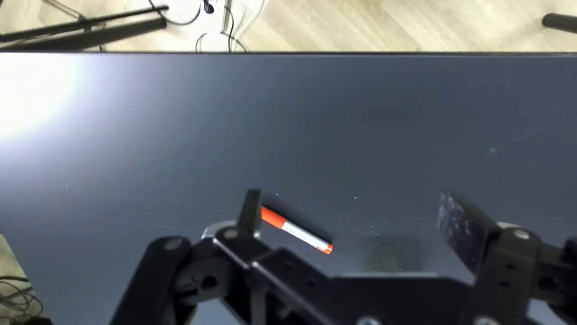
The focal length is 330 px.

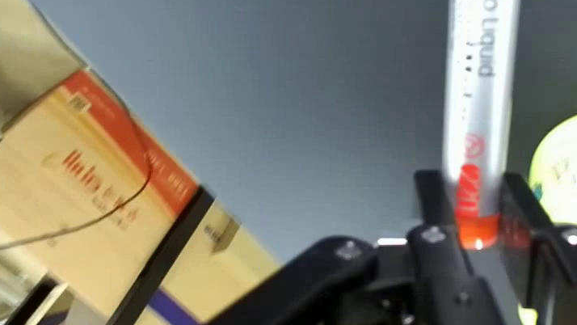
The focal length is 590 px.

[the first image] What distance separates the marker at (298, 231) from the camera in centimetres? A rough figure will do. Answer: 54
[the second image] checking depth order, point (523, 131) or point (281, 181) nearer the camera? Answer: point (523, 131)
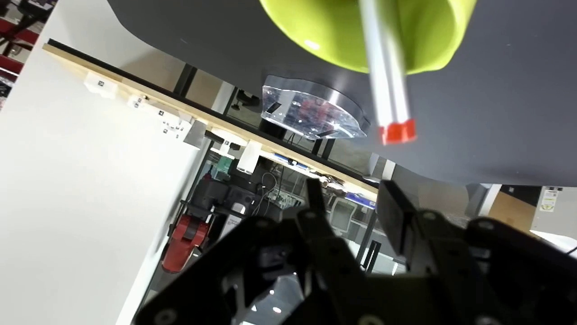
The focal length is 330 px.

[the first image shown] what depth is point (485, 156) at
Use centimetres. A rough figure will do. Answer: 45
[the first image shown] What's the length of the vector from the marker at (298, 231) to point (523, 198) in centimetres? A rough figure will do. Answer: 33
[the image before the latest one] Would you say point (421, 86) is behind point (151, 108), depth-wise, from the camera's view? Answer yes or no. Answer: No
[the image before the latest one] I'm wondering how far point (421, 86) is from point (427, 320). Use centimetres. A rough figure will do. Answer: 24
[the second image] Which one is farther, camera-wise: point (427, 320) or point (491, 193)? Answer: point (491, 193)
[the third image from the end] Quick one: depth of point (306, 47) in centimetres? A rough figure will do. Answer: 117
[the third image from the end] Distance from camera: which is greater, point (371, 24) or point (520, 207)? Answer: point (371, 24)
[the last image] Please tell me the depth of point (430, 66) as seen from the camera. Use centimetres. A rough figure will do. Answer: 19
